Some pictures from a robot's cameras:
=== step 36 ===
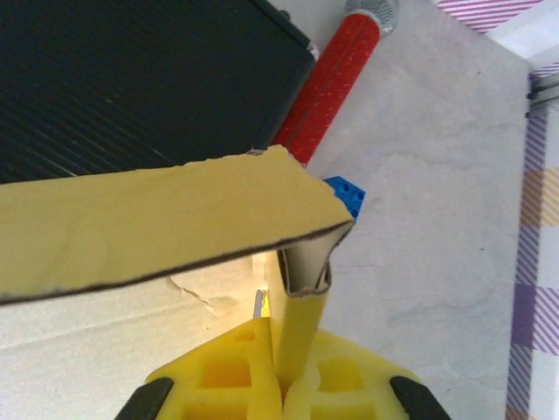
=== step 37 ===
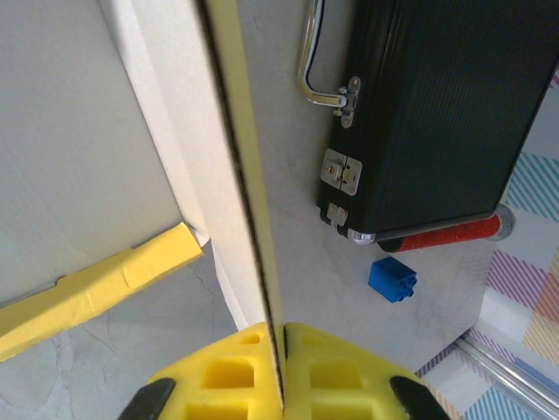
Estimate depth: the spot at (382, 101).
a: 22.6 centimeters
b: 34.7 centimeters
a: 22.6 centimeters
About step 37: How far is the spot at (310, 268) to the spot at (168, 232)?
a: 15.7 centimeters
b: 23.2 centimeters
a: 15.7 centimeters
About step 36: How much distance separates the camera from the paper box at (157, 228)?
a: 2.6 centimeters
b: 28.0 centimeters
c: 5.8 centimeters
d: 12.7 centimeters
c: 5.8 centimeters
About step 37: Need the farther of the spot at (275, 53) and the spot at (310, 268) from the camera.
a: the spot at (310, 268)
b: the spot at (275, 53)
a: the spot at (310, 268)
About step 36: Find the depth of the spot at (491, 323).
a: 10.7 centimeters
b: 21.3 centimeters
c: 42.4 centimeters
c: 42.4 centimeters
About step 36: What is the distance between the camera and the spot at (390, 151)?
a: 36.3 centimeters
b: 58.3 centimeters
a: 36.3 centimeters
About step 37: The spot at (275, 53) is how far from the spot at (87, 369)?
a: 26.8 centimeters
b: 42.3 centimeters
a: 26.8 centimeters
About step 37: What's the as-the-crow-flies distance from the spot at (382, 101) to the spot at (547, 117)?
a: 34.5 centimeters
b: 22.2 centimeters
a: 34.5 centimeters
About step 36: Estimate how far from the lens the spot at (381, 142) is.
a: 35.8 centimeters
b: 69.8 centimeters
a: 35.8 centimeters
